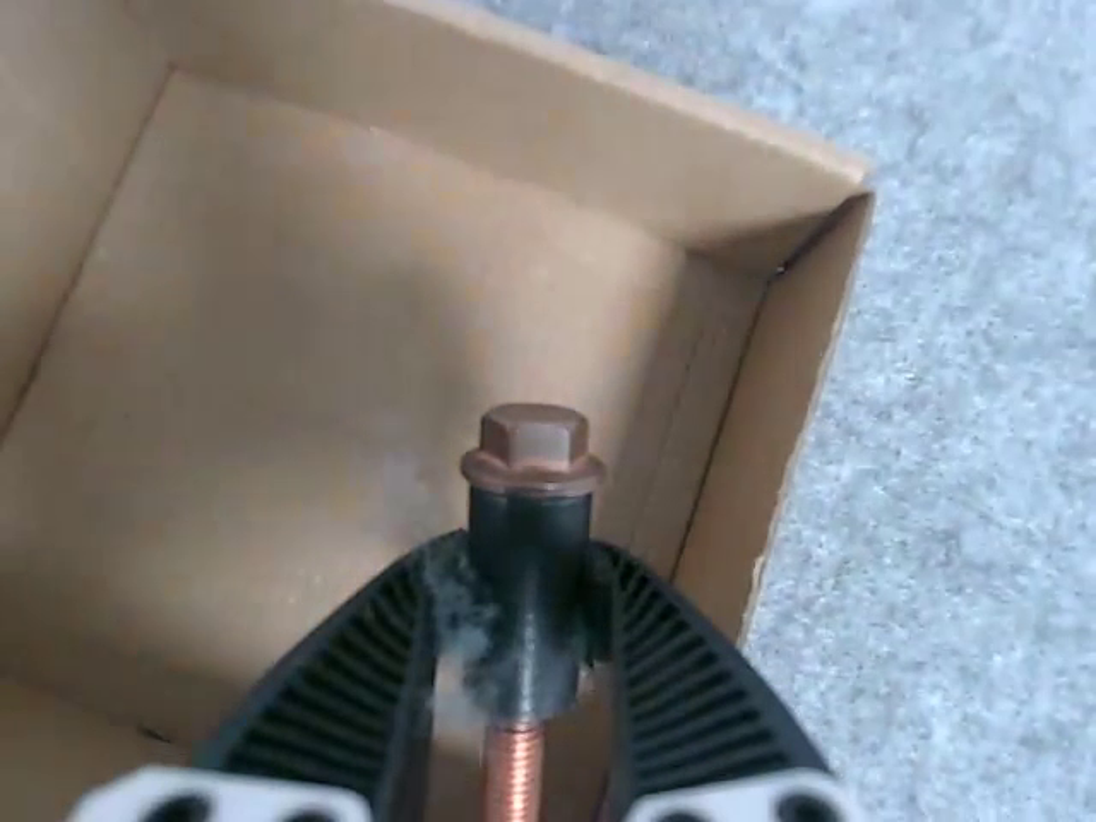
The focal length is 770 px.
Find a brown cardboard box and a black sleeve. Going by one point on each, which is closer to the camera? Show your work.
Brown cardboard box: at (754, 172), depth ~ 14.9 cm
Black sleeve: at (523, 636), depth ~ 10.8 cm
Comparison: 10.8 < 14.9
Closer: black sleeve
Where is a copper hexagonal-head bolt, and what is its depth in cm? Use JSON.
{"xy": [533, 449], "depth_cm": 10.9}
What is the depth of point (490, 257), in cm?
18.8
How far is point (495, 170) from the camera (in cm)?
18.4
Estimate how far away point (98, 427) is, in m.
0.177
